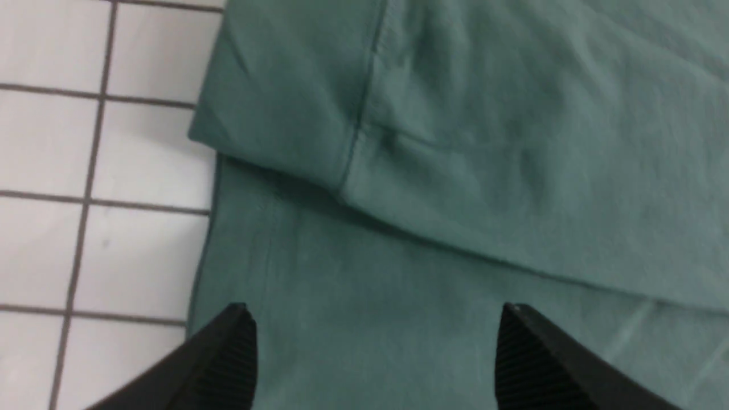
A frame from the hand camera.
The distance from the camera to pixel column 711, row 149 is 21.6 centimeters.
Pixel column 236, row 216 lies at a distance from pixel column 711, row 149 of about 19.7 centimeters.
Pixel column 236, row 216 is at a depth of 19.5 centimeters.
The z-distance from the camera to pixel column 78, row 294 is 18.6 centimeters.
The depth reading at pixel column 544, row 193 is 20.7 centimeters.
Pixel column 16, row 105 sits 19.5 centimeters from the camera.
